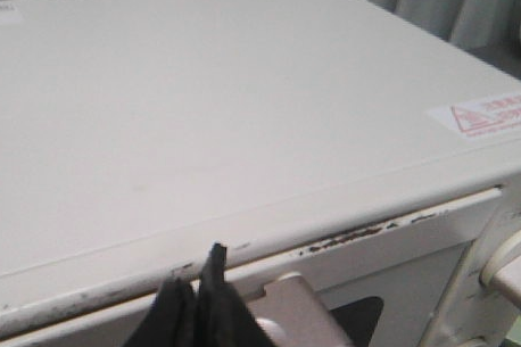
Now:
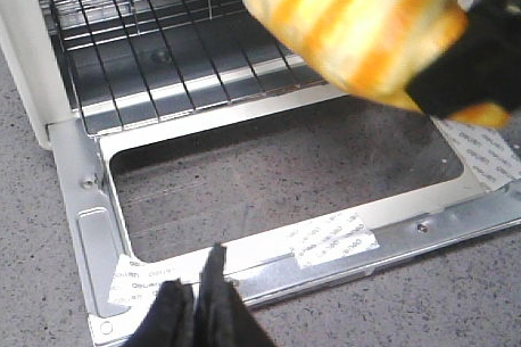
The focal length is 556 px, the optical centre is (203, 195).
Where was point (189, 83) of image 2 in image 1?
out of view
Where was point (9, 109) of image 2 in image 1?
out of view
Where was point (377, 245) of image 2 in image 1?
out of view
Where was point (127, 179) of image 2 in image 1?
out of view
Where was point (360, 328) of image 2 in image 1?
out of view
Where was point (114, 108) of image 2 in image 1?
out of view
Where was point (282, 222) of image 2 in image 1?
out of view
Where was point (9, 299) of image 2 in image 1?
out of view
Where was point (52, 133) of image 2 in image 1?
out of view
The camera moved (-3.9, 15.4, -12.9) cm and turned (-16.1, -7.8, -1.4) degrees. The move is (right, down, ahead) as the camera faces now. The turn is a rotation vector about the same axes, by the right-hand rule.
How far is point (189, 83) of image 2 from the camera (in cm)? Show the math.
In image 1: out of view, so can't triangulate
Estimated depth ≈ 40.0 cm
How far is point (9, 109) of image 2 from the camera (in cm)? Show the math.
In image 1: out of view, so can't triangulate
Estimated depth ≈ 44.8 cm
